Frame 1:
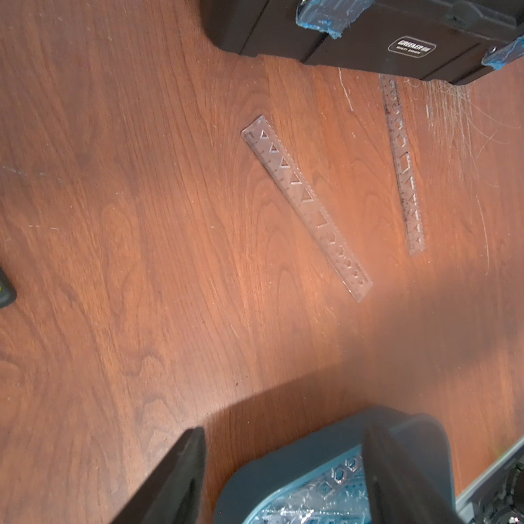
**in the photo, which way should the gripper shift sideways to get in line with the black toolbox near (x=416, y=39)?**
Right.

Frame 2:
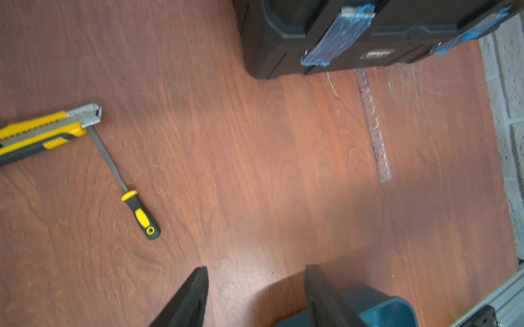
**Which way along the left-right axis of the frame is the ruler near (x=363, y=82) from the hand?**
Right.

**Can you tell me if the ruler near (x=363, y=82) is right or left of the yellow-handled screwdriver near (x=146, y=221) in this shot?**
Right.

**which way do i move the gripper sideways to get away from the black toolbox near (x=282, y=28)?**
Left.

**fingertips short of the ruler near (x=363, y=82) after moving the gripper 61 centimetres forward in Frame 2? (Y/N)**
N.

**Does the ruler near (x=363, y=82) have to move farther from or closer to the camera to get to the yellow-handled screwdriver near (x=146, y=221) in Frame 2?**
Closer.

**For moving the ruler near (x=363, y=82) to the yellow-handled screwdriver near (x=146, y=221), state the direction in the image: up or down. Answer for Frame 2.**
Down.

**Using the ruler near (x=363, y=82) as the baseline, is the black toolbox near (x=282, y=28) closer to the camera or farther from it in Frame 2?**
Closer.

